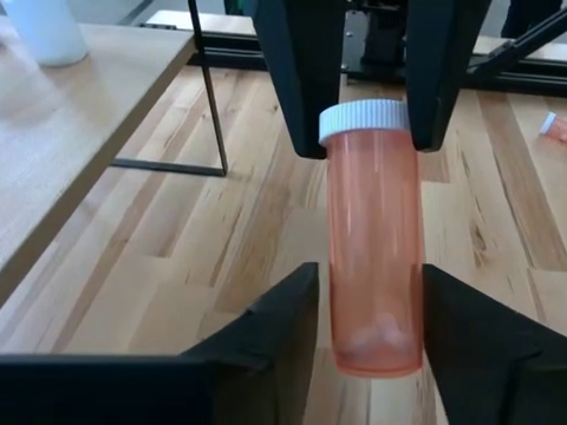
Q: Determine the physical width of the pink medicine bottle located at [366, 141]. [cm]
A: 2.4 cm.
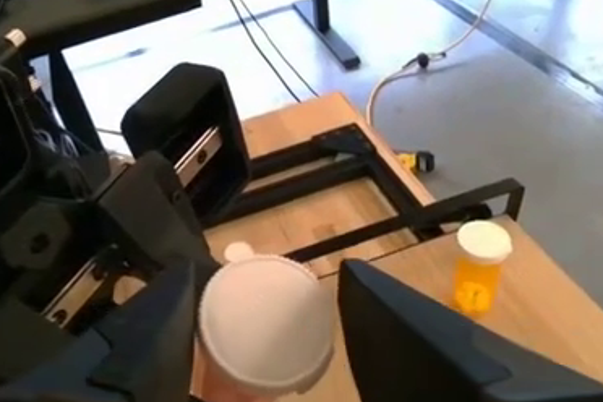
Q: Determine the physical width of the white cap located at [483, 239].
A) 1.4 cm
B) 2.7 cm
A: B
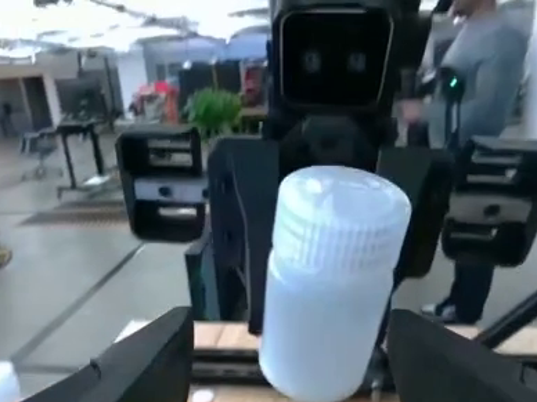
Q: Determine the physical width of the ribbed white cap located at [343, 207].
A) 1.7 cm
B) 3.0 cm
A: B
